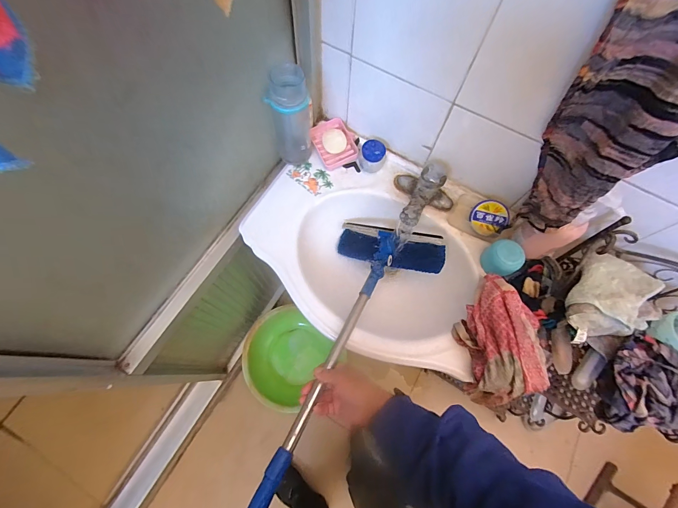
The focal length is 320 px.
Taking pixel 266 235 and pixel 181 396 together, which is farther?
pixel 181 396

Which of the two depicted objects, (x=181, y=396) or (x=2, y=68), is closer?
(x=2, y=68)

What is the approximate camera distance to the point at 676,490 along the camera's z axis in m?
0.906

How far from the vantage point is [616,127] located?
40.1cm

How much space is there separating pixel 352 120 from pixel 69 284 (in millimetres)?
600

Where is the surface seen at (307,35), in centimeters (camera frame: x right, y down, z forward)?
(-5.7, -39.1, 56.8)

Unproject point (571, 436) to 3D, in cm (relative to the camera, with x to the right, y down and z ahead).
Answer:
(84.9, 66.8, 115.9)

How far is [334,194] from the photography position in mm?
684

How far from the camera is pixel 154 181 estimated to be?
48.5cm

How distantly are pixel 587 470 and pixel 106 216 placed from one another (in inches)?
62.75

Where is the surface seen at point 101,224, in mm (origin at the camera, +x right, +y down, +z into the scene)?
(-348, -43, 466)

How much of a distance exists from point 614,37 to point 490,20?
0.144 meters

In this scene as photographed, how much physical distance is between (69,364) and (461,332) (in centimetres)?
64.1

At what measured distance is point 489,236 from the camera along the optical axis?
2.075ft

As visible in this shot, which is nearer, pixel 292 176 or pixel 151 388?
pixel 292 176

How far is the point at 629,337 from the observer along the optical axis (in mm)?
546

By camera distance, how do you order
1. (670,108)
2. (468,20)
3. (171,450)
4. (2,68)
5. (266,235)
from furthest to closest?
(171,450) > (266,235) > (468,20) > (670,108) > (2,68)

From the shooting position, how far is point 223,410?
1.142 metres

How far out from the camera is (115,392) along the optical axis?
1.073 meters

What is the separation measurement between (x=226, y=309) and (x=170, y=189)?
512mm

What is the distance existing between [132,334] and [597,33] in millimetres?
816

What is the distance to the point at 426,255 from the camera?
638 millimetres

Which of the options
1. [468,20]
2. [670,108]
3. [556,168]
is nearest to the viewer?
[670,108]
